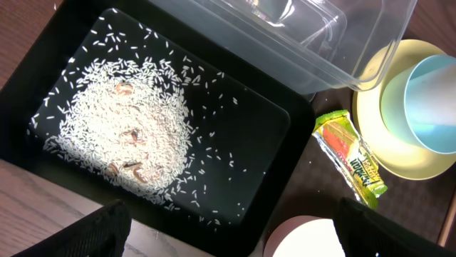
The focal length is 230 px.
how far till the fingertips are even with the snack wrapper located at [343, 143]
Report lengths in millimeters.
187 millimeters
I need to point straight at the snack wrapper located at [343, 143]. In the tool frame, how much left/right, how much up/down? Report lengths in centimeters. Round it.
Right 15 centimeters, down 8 centimeters
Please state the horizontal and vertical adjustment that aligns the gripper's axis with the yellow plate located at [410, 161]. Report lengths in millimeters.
Right 251 millimeters, down 108 millimeters
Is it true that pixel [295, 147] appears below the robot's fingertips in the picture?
No
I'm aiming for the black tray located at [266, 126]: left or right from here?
Right
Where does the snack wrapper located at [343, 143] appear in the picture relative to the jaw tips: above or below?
Above
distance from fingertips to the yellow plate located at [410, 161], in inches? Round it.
13 inches
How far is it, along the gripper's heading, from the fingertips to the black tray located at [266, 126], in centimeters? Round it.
18 centimeters
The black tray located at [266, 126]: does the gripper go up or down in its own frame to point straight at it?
Down
